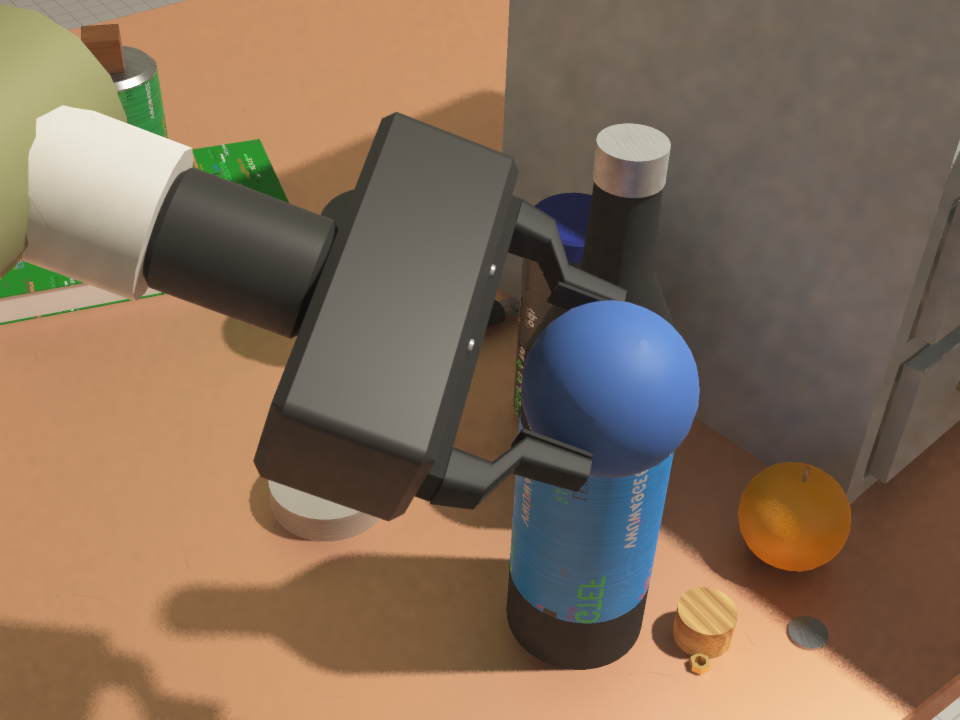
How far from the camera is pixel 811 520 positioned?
683 millimetres

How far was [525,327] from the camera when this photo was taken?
757 mm

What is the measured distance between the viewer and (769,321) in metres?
0.733

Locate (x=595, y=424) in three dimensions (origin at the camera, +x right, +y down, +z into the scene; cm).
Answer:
(4.0, 2.2, 42.8)

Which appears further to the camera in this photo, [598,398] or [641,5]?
[641,5]

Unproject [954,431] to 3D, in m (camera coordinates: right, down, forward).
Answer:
(0.314, 0.047, 0.817)

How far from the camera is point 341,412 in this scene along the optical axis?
1.282 feet

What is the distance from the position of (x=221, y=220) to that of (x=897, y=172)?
0.365 m

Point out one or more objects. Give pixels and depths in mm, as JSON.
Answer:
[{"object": "coin", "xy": [808, 632], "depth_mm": 685}, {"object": "ball", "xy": [612, 386], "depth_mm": 425}]

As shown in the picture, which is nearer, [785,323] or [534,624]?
[534,624]

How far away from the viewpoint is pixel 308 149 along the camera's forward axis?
1.067 metres

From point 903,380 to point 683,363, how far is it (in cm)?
32.0

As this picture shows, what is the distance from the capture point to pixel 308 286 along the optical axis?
422 mm

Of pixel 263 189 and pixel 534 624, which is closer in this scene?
pixel 534 624

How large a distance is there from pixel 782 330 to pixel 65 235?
1.472 ft

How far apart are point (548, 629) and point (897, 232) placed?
27.5 cm

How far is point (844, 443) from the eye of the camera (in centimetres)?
73.0

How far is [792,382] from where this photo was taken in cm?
74.0
